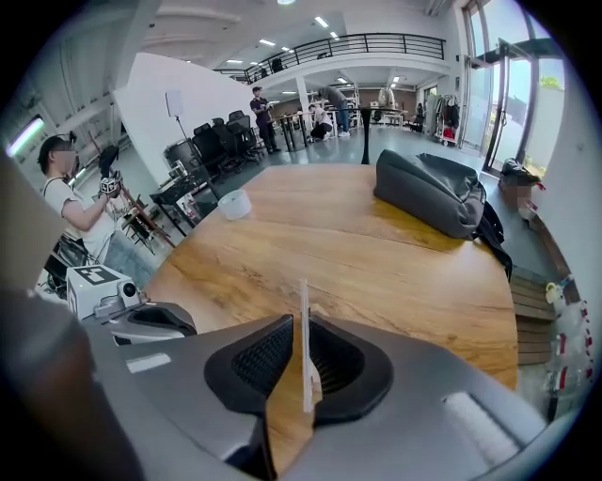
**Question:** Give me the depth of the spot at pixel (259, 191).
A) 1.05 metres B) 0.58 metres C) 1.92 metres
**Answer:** B) 0.58 metres

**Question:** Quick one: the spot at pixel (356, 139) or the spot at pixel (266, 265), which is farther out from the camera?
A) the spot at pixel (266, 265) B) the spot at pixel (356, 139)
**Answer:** B) the spot at pixel (356, 139)

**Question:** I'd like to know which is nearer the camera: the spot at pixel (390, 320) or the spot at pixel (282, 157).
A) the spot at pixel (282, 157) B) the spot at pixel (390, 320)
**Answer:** B) the spot at pixel (390, 320)

